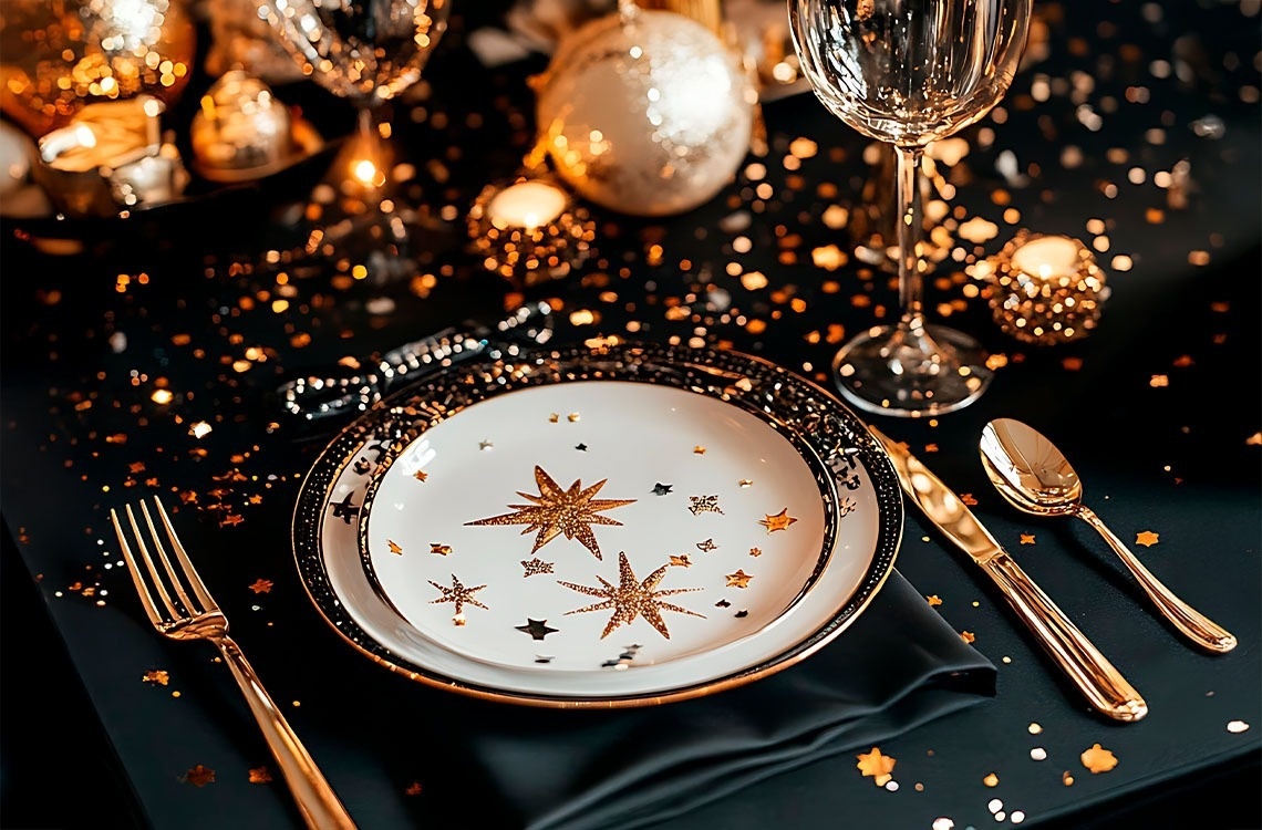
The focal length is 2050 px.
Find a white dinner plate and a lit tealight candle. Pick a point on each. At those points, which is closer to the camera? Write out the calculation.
White dinner plate: at (596, 525), depth: about 92.2 cm
Lit tealight candle: at (1044, 288), depth: about 103.8 cm
Comparison: 92.2 < 103.8
Closer to the camera: white dinner plate
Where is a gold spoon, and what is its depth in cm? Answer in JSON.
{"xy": [1064, 496], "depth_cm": 92.9}
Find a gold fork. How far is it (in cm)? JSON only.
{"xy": [216, 632], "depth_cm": 88.1}
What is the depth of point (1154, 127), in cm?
126.5
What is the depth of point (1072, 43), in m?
1.376
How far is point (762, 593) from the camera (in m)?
0.876
